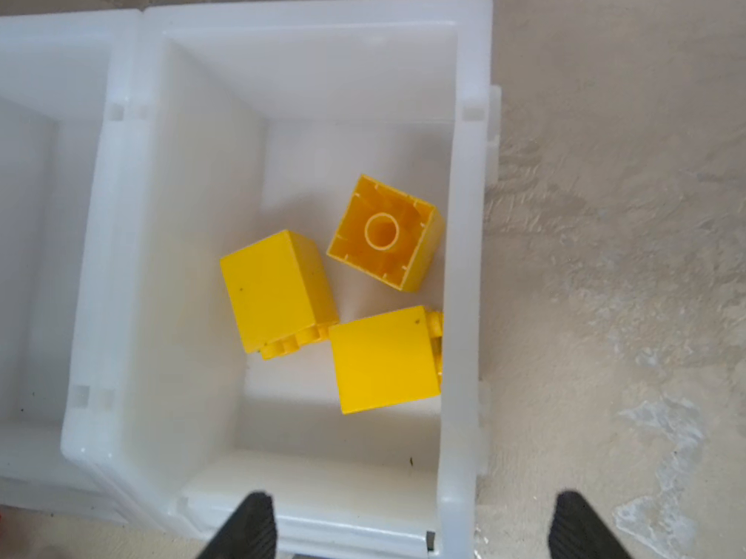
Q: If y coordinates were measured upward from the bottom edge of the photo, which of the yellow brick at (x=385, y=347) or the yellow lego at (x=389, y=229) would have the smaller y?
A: The yellow brick.
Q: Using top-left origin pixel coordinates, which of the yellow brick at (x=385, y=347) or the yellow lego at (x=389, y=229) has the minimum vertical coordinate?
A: The yellow lego.
